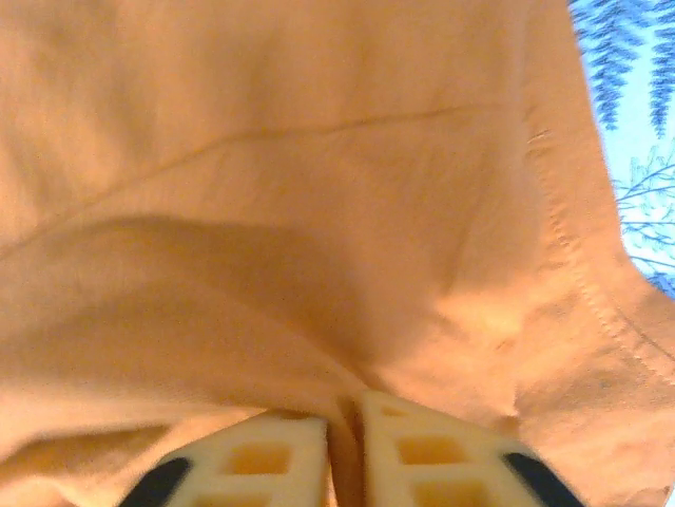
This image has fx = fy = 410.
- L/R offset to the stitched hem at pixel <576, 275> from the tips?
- 7.7 cm right
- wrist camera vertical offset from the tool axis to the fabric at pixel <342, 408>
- 0.7 cm up
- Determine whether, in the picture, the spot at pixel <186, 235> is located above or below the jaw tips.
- above
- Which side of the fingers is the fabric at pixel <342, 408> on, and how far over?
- 0.1 cm left
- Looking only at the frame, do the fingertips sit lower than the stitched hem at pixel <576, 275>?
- yes
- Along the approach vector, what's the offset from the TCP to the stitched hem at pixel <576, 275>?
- 4.9 cm
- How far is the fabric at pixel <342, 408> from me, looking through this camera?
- 8.4 cm
